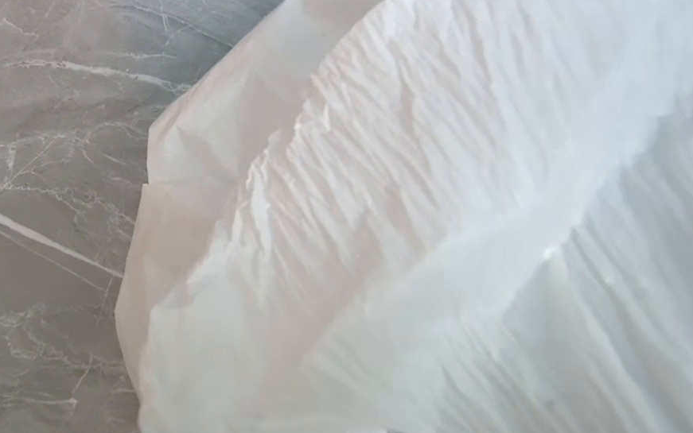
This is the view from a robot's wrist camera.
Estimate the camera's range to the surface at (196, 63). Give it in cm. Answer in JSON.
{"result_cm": 36.0}
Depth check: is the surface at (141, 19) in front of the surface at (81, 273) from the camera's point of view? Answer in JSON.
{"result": false}
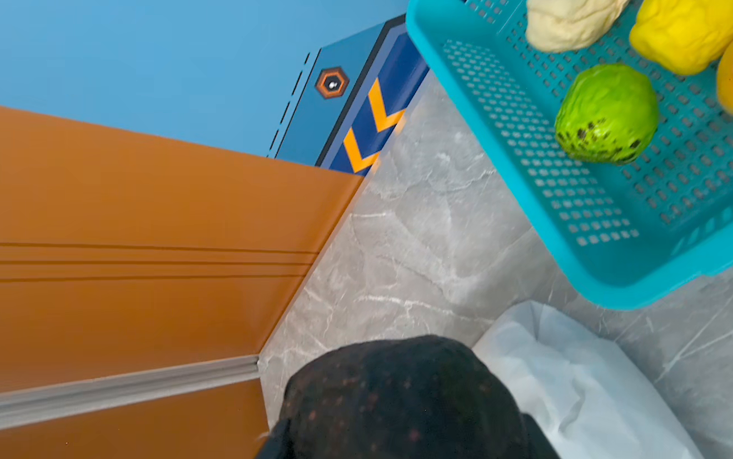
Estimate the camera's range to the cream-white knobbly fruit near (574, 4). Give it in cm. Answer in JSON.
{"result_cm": 28.7}
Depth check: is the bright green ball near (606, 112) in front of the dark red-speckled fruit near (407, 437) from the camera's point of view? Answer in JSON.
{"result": false}
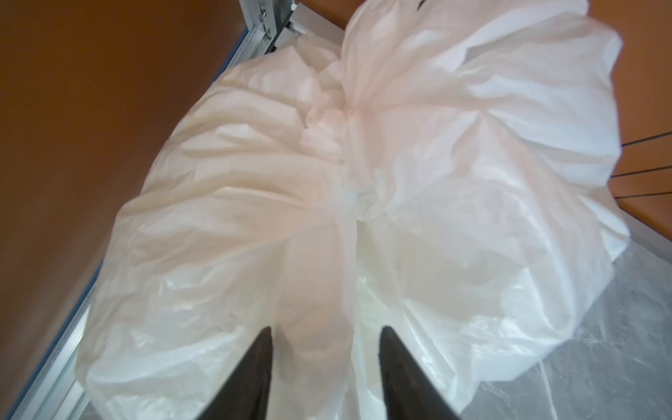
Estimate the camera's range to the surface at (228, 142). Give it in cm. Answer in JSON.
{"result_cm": 10.6}
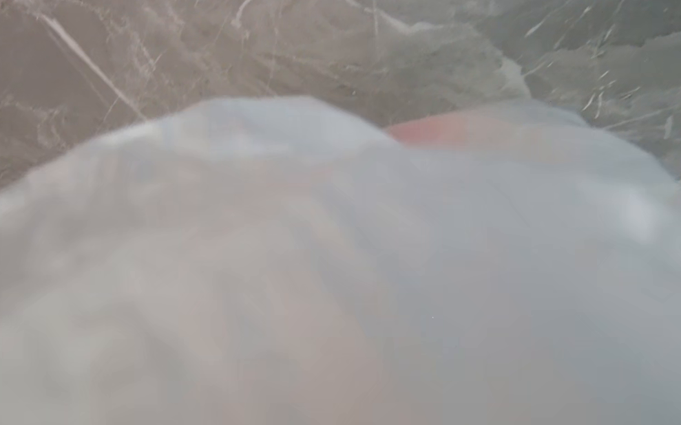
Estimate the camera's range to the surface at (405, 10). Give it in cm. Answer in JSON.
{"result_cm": 29.4}
